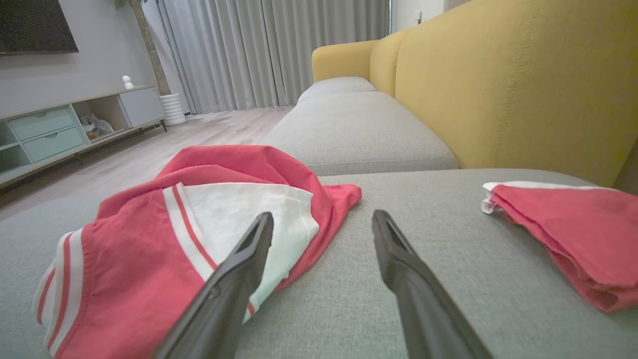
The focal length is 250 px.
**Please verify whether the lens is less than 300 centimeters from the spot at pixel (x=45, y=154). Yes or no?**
Yes.

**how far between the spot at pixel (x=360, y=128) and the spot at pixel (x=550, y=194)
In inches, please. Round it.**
20 inches.

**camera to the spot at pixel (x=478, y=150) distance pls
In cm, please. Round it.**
55 centimeters.

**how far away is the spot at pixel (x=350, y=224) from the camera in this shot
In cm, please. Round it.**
28 centimeters.

